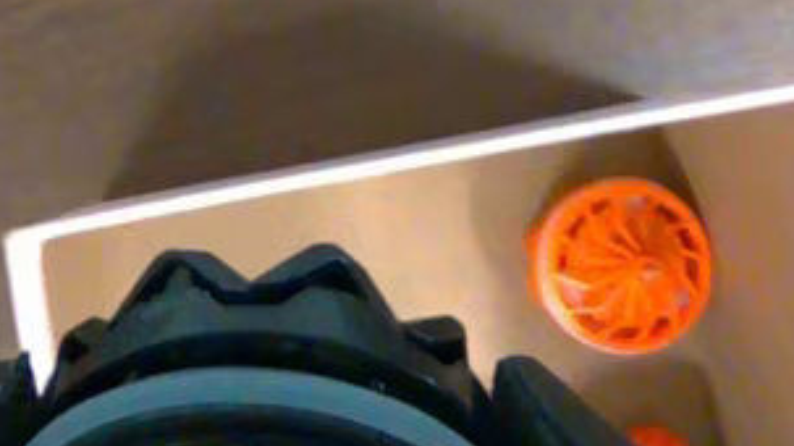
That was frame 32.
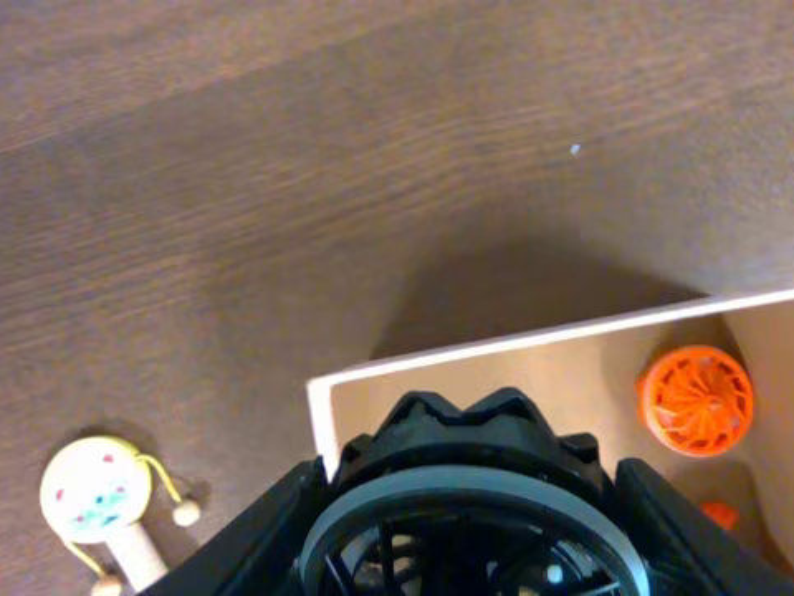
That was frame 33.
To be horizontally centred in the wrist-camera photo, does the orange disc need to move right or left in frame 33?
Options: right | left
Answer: left
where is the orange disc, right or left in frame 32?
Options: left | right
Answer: right
